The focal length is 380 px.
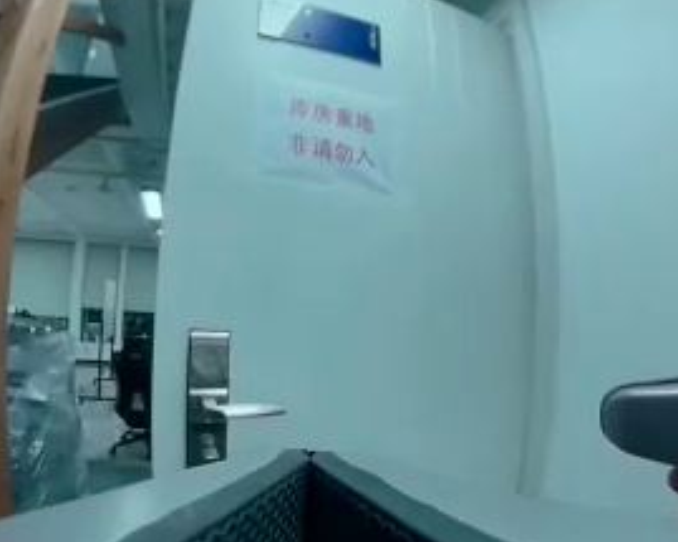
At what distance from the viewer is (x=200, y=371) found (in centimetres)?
58.1

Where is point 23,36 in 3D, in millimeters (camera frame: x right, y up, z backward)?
(-533, 410, -464)

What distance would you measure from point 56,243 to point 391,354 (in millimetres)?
3882

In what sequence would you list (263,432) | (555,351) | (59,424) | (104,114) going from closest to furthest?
1. (263,432)
2. (555,351)
3. (59,424)
4. (104,114)

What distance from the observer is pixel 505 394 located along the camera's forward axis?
84.2 cm

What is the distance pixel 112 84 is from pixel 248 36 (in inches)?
57.75

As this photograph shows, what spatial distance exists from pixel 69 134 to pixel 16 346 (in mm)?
762

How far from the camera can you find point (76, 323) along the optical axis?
3.22 metres

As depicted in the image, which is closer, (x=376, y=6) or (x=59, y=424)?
(x=376, y=6)

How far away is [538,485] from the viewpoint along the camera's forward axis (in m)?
0.81

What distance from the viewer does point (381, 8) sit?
0.78m

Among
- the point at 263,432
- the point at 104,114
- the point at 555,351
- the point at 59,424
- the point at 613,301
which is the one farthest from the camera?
the point at 104,114

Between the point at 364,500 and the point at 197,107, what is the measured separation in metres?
0.68

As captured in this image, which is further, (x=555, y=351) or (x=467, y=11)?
(x=467, y=11)

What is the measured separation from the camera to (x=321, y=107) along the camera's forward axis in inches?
27.60

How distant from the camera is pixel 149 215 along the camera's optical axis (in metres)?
3.22

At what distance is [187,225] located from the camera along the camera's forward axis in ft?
1.94

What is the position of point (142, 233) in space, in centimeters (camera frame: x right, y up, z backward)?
(-180.1, 35.1, -320.8)

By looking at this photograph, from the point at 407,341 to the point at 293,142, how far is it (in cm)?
43.9

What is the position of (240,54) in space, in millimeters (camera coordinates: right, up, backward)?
(-179, 411, -643)

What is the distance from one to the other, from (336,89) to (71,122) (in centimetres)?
105.2

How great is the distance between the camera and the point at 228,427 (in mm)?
595

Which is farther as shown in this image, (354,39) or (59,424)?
(59,424)
